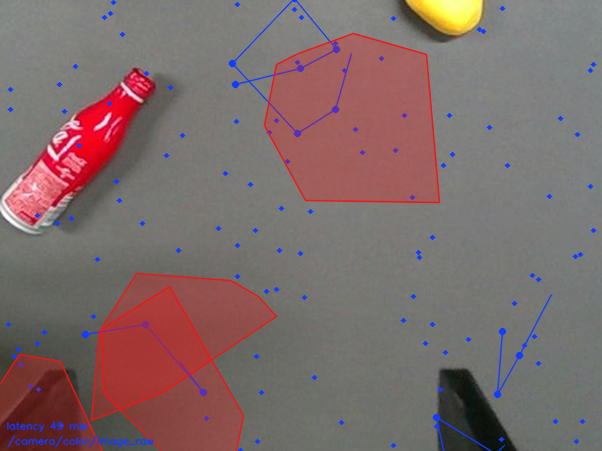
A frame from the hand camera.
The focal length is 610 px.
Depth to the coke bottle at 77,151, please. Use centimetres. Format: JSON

{"answer_cm": 54.7}

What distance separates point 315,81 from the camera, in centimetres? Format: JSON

{"answer_cm": 58.9}

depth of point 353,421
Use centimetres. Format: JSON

{"answer_cm": 67.0}

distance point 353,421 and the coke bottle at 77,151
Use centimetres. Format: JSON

{"answer_cm": 39.6}

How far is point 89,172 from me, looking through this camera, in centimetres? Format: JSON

{"answer_cm": 56.4}

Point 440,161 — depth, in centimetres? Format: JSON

{"answer_cm": 60.9}

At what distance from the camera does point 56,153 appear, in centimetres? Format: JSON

{"answer_cm": 54.9}

